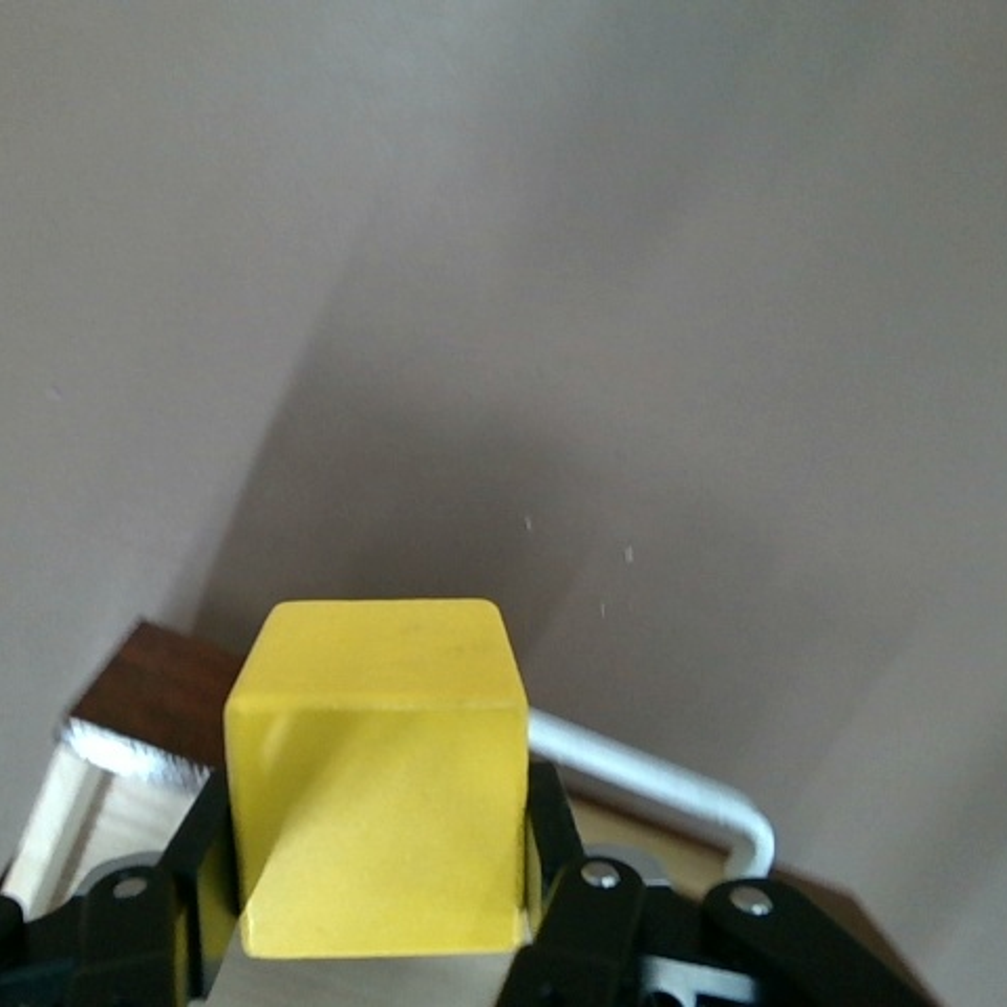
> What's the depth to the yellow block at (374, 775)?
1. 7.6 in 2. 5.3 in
2
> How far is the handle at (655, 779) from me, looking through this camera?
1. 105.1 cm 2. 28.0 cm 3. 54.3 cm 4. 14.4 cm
2
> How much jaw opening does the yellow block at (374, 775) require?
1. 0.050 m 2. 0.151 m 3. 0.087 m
1
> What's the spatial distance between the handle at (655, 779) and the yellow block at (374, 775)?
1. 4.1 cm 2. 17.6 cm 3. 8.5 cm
2
